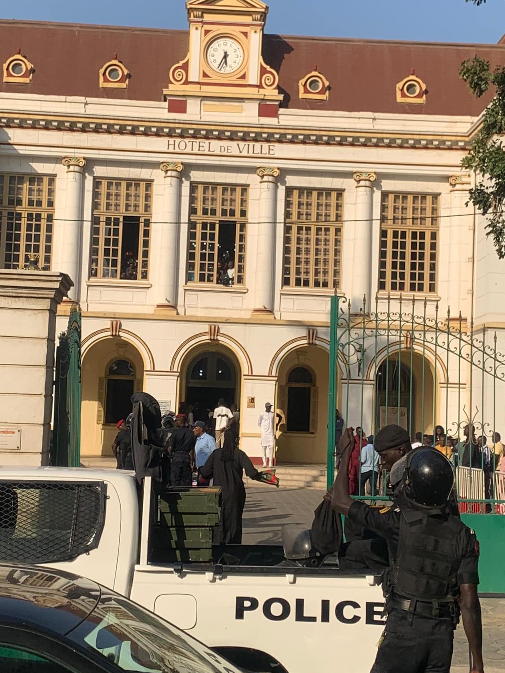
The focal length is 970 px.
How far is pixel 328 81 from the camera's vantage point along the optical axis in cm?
3055

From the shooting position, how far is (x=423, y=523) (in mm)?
4487

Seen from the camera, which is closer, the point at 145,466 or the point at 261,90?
the point at 145,466

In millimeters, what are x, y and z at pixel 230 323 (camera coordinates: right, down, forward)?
(-657, -389, 28960)

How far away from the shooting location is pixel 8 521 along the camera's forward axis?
16.8ft

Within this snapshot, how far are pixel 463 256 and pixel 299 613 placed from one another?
25569 mm

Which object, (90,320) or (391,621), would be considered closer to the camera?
(391,621)

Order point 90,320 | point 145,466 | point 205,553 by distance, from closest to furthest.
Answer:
point 205,553, point 145,466, point 90,320

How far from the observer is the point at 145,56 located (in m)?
30.6

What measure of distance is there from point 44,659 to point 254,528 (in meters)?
12.9

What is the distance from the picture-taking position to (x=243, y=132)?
28.9m

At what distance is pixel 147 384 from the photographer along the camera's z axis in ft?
93.6

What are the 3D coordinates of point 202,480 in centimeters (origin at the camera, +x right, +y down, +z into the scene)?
(-86, 247, 1663)

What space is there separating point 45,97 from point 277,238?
8.13 m

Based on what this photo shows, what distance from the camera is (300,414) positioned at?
32021 millimetres

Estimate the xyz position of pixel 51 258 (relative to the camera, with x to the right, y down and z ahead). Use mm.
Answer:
(-6077, -2343, 29055)

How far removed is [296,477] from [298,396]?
18.8 ft

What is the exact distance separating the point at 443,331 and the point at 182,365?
18.7 meters

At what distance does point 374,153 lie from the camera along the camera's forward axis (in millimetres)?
29354

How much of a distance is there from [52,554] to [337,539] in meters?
1.70

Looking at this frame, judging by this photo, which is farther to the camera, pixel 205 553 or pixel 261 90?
pixel 261 90

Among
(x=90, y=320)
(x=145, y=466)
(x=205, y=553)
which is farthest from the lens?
(x=90, y=320)

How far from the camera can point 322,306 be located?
29.2 m
